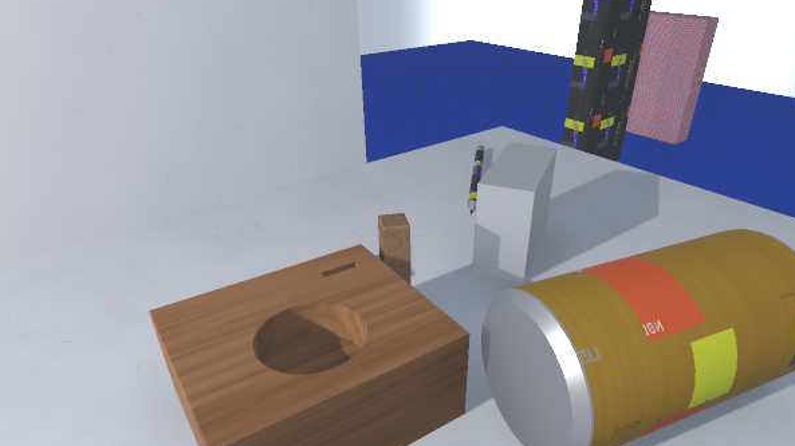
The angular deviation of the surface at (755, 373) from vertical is 0°.
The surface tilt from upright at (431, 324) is 90°.
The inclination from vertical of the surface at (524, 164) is 90°.
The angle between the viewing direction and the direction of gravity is 63°.
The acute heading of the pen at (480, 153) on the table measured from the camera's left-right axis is 80°.
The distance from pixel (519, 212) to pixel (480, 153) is 20.0 cm.
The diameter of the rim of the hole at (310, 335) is 4.2 cm.
